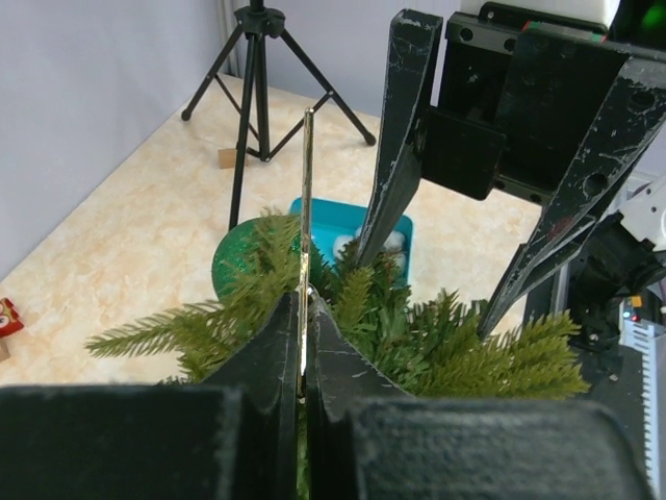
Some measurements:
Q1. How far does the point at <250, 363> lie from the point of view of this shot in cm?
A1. 8.8 centimetres

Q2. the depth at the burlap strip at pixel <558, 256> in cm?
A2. not in frame

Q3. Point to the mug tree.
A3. not found

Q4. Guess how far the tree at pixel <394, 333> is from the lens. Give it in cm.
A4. 27.8 centimetres

